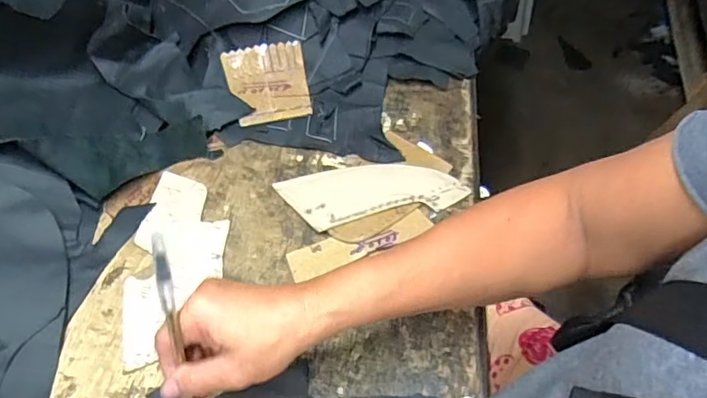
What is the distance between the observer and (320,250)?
46.0 cm

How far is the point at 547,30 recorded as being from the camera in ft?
6.376

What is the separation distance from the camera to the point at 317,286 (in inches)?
13.48

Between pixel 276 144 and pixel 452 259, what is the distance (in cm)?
25.9

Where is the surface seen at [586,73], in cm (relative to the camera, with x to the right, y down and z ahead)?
(77.7, -41.9, 181.1)

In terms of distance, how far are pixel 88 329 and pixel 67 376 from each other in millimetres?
38

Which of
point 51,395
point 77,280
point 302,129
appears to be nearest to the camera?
point 51,395

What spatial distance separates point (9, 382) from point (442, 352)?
0.324 meters

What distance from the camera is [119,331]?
40.8 cm

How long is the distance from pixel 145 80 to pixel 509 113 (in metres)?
1.354

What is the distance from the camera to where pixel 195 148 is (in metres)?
0.525

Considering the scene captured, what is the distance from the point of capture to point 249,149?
1.749 feet

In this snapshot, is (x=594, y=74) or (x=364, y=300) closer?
(x=364, y=300)

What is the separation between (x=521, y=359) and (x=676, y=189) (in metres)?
0.268

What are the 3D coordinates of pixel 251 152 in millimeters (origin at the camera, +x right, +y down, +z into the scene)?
(-104, -47, 531)

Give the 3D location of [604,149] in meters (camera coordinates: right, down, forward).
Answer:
(0.769, -0.151, 1.655)

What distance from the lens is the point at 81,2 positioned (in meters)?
0.533

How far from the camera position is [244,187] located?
0.505 m

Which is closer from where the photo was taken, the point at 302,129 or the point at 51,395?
the point at 51,395

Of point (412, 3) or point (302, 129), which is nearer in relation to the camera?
point (302, 129)

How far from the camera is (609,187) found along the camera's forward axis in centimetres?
31.9

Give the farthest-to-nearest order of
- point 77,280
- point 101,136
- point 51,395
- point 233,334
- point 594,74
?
point 594,74 > point 101,136 > point 77,280 > point 51,395 > point 233,334

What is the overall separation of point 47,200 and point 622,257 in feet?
1.512
